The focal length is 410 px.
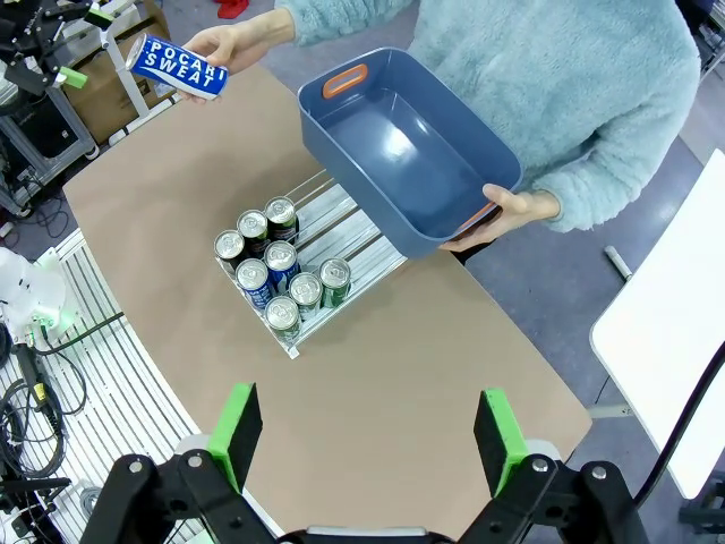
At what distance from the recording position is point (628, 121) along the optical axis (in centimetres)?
48.8

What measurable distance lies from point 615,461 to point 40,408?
2231 mm

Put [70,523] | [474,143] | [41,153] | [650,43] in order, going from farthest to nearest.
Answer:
[41,153] → [70,523] → [474,143] → [650,43]

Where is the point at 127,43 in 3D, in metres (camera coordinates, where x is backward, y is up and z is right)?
(-1.556, 1.206, -1.171)

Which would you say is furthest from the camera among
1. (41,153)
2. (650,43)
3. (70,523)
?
(41,153)

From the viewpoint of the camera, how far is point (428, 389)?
0.728m

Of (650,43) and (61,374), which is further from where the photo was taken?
(61,374)

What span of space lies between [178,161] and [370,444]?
72.2cm

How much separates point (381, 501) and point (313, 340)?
1.052ft

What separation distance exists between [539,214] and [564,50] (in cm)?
24.6

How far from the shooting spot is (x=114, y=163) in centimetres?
81.9

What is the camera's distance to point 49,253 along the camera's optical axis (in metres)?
0.864

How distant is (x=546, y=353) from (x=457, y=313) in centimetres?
116.7

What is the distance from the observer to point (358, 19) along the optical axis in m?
0.582

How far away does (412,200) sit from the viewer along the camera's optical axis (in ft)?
1.937

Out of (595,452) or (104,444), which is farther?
(595,452)

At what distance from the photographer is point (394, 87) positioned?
2.011 ft

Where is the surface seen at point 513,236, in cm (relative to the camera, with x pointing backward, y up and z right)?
(-186.3, 22.9, 73.5)

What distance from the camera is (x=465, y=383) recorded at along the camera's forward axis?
0.737 meters

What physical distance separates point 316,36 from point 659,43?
0.513 m

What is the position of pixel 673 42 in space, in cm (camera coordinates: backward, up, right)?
(-34.8, 31.6, 40.9)

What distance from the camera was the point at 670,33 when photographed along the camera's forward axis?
0.343m

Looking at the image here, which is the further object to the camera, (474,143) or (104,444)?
(104,444)
